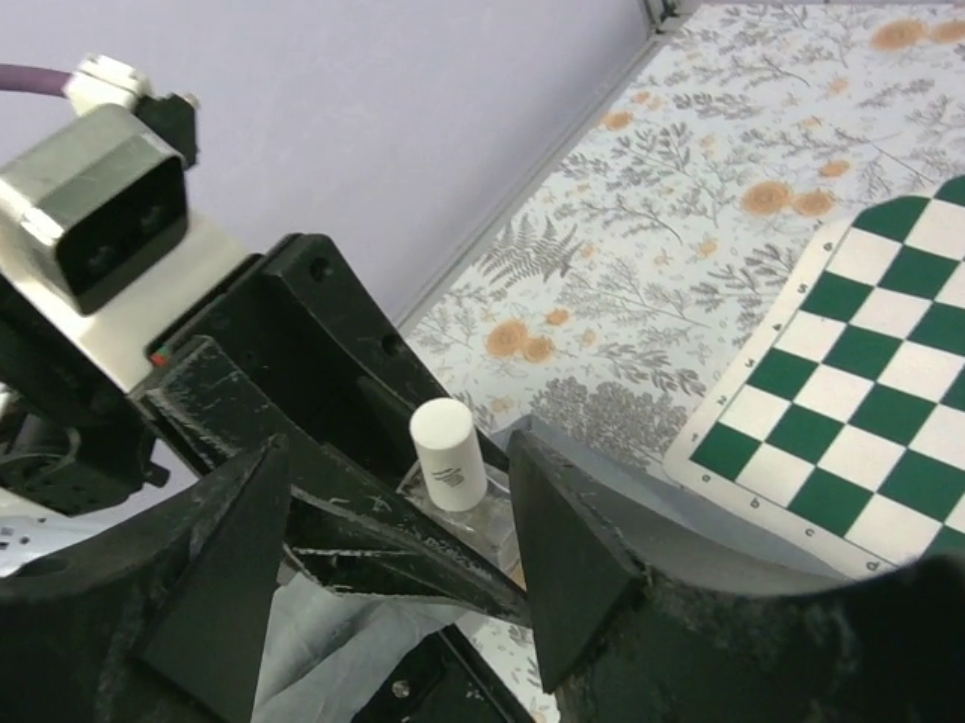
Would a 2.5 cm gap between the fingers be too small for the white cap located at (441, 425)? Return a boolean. false
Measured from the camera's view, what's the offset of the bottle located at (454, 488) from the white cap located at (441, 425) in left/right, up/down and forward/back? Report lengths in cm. right by 0.4, down by 1.7, forward by 1.0
